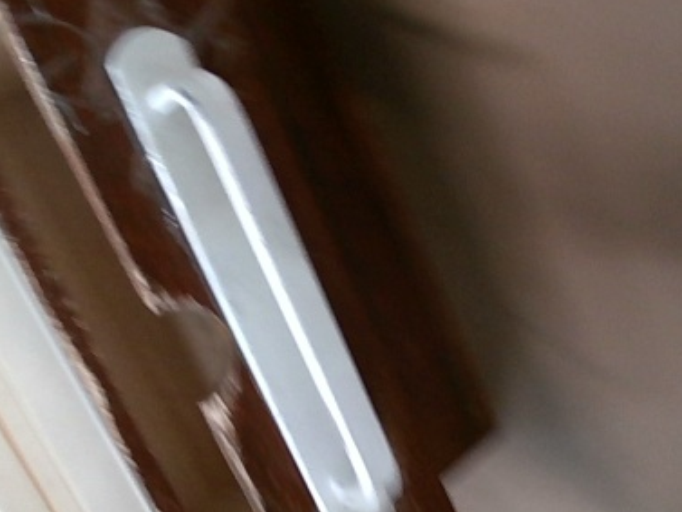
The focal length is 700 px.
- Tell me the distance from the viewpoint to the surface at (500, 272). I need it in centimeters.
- ~40.1cm
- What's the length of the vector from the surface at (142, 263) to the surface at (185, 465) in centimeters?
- ~15.0cm
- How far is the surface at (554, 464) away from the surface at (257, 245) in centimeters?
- ~29.4cm
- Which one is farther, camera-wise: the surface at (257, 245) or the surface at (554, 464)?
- the surface at (554, 464)
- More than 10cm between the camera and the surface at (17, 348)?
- yes
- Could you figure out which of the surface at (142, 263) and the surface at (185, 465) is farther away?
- the surface at (185, 465)
